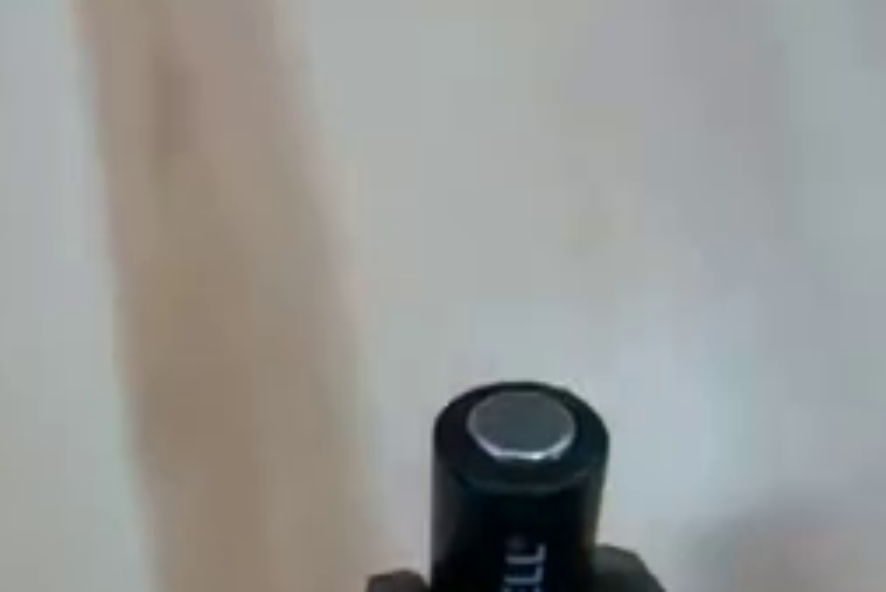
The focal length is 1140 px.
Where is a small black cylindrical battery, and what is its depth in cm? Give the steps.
Position in the image: (520, 439)
Opposite edges: (433, 562), (591, 569)
Apparent span = sqrt((591 - 433)^2 + (569 - 562)^2) = 158 px
Physical span ≈ 1.3 cm
Depth = focal length * physical span / apparent span = 1140 * 1.3 / 158 = 9.4 cm
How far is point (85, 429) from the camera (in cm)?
20.3
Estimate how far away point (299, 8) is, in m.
0.223
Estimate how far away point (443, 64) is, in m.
0.220
